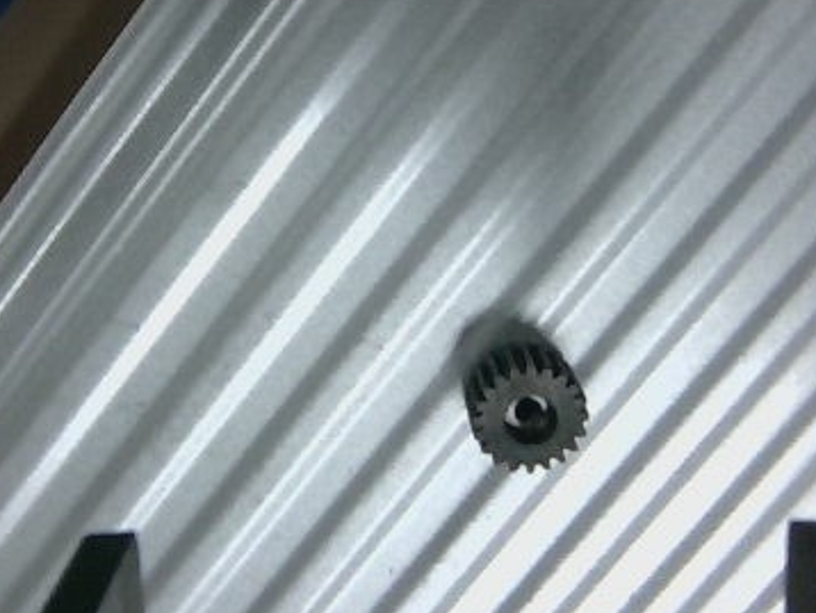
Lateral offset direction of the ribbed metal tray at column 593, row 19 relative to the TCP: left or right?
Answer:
right
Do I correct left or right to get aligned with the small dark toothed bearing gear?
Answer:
right
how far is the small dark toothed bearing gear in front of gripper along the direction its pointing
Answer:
1.3 inches
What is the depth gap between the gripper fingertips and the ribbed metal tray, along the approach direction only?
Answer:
1.5 inches
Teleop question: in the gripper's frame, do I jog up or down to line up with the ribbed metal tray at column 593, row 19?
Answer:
up
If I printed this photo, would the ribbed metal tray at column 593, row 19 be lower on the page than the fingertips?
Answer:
no
